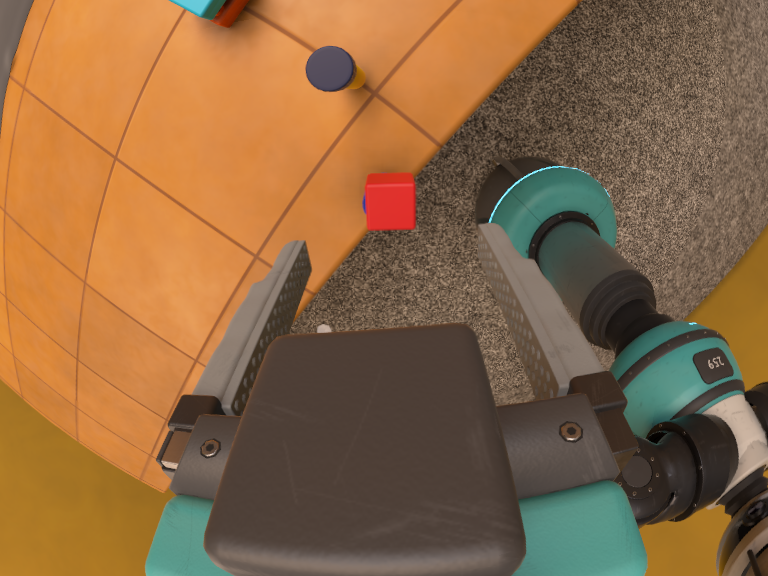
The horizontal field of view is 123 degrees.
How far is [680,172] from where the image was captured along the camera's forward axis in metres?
1.00

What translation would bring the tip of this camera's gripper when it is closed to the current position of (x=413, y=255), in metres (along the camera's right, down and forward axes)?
(0.097, -0.092, 1.053)

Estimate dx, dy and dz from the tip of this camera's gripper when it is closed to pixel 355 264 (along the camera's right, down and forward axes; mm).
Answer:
(-103, -63, 1073)

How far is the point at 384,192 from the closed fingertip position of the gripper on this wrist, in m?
0.12

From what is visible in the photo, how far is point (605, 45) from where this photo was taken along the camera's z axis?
31.65 inches

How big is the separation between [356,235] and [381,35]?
0.21 m

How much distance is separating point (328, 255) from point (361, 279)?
88.4cm

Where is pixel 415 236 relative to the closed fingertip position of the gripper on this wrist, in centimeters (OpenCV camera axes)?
(10.1, -15.3, 101.5)

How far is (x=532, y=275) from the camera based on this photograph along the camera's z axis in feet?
0.38

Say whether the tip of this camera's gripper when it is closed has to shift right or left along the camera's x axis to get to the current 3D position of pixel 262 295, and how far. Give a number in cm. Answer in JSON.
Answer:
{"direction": "left", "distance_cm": 4.8}

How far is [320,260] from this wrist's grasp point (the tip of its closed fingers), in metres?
0.24

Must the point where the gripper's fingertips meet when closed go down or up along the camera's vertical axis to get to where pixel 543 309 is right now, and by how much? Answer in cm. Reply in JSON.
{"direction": "down", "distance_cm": 2.6}

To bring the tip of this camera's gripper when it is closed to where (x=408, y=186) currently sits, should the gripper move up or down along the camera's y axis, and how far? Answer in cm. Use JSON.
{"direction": "up", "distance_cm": 5.9}

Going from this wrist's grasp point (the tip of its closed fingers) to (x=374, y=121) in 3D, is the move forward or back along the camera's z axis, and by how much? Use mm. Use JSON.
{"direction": "forward", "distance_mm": 146}

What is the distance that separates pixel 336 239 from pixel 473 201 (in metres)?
0.84

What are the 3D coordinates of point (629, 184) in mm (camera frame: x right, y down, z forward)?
(894, -377, 1049)

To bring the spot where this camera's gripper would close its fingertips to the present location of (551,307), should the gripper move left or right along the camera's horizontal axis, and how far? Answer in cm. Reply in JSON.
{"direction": "right", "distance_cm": 4.7}

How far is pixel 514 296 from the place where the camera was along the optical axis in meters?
0.11

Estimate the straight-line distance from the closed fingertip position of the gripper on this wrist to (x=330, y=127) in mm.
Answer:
208

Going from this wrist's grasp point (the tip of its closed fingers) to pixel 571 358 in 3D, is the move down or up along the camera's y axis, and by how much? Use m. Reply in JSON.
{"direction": "down", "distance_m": 0.037}
